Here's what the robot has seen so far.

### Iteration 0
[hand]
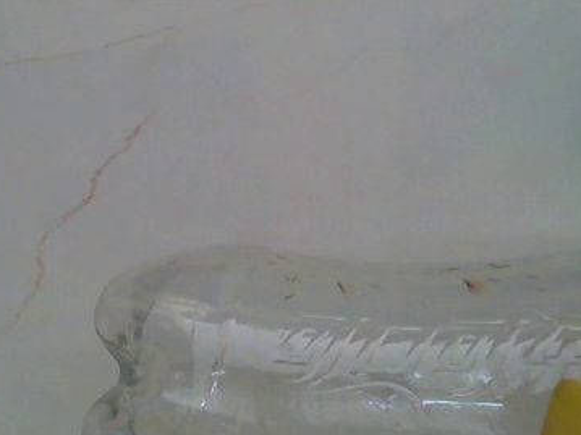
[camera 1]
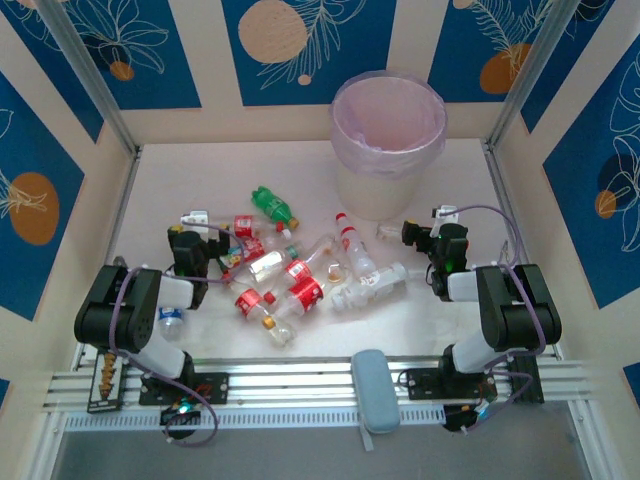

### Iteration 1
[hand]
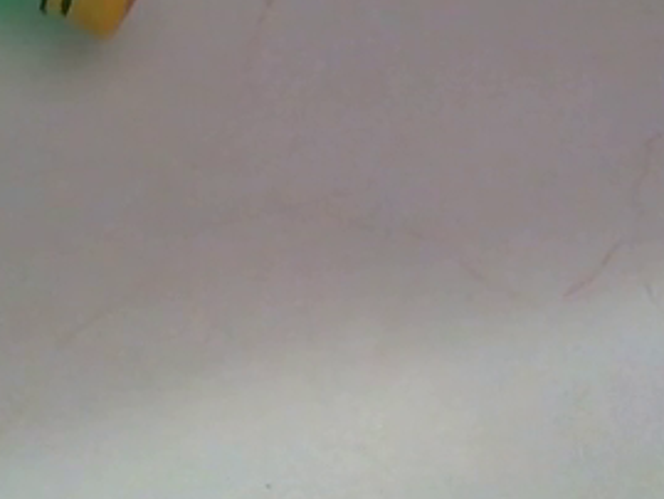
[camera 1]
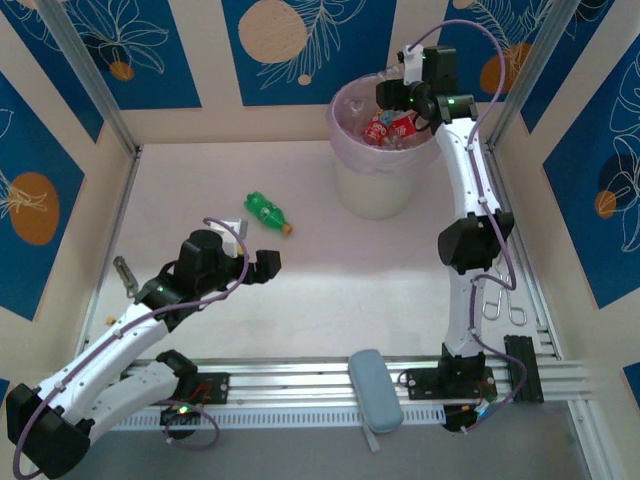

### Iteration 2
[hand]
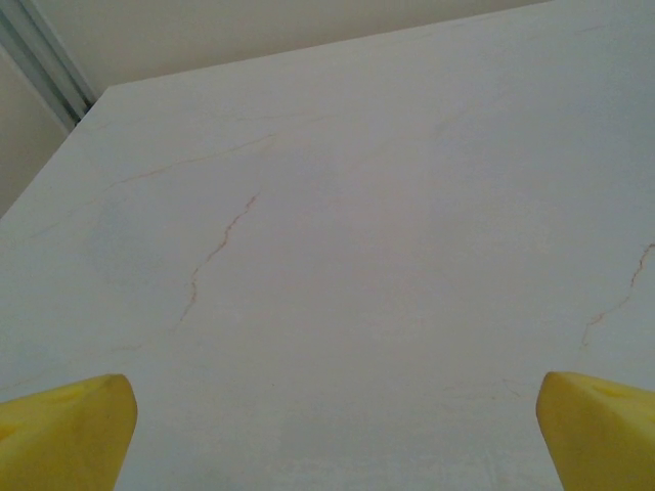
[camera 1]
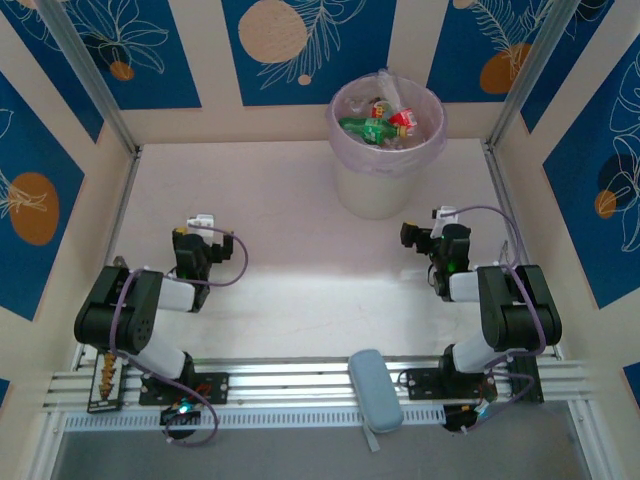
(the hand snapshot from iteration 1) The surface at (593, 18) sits forty centimetres from the camera.
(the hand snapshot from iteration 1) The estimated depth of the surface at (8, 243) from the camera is twenty-eight centimetres.
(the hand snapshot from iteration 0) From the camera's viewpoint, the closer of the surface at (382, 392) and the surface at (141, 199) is the surface at (382, 392).
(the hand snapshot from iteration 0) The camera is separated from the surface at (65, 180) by twenty-three centimetres.
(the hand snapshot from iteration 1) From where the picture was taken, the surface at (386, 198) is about thirty-three centimetres away.
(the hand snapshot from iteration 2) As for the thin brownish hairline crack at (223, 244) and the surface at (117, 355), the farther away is the thin brownish hairline crack at (223, 244).
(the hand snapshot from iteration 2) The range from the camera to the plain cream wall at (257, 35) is forty-one centimetres.
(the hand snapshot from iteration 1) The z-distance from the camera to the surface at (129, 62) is thirty-one centimetres.
